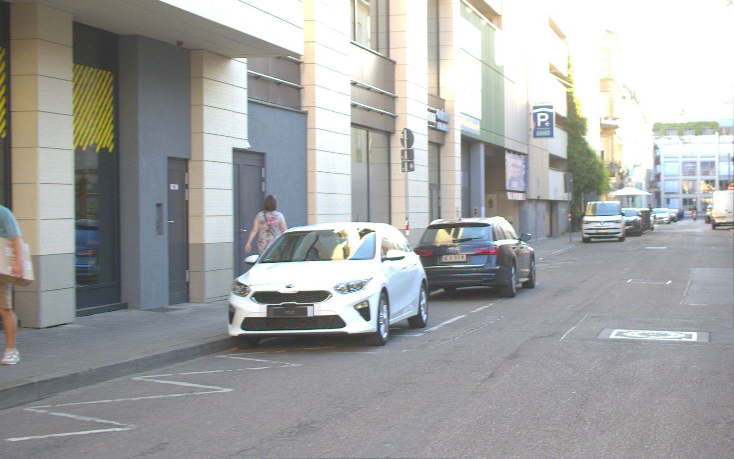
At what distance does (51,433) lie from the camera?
9297 millimetres

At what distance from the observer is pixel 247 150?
2235 centimetres

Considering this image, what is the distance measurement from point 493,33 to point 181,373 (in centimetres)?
3604

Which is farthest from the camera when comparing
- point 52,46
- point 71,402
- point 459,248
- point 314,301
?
point 459,248

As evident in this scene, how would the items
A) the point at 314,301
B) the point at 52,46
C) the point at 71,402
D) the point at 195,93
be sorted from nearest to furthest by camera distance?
the point at 71,402 → the point at 314,301 → the point at 52,46 → the point at 195,93

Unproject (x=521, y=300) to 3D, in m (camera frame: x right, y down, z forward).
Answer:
(2.67, 1.27, 22.30)

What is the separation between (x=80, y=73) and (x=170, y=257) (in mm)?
3742

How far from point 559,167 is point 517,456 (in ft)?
190

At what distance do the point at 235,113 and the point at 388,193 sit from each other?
13.4 metres

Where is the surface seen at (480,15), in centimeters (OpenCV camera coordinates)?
(396, -708, 4462)

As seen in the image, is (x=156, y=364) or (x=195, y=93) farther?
(x=195, y=93)

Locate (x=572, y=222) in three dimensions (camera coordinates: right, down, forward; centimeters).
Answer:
(1153, -14, 7257)

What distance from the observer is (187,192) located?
19.9 m

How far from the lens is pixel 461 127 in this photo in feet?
132

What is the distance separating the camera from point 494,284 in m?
23.5

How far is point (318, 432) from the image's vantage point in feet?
29.9

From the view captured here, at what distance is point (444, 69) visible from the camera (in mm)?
40618

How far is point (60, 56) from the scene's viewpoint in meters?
15.8

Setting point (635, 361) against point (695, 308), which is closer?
point (635, 361)

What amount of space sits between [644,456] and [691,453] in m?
0.32

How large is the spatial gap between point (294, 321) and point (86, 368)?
3.23 meters

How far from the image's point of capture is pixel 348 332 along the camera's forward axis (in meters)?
14.3
